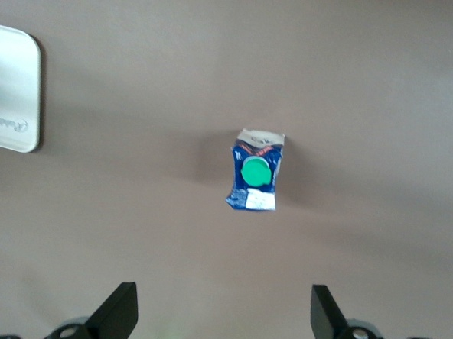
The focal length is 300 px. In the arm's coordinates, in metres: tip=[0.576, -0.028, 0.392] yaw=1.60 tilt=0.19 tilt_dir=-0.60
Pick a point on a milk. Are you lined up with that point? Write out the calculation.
Milk: pixel (256, 179)
Spot straight below the gripper: (254, 190)
Error right in the picture: about 0.003 m
Error up in the picture: about 0.015 m
Picture right, in the arm's axes = (cos(yaw), sin(yaw)) = (cos(1.60), sin(1.60)) = (-0.029, 1.000)
Picture up, in the arm's axes = (-sin(yaw), cos(yaw)) = (-1.000, -0.029)
Move = error right * picture right + error up * picture up = 0.003 * (-0.029, 1.000) + 0.015 * (-1.000, -0.029) = (-0.015, 0.003) m
Target = tip + move = (0.576, -0.028) + (-0.015, 0.003) = (0.561, -0.025) m
Length of the move = sqrt((-0.015)^2 + 0.003^2) = 0.015 m
Lined up (within 0.02 m)? 0.015 < 0.02, so yes
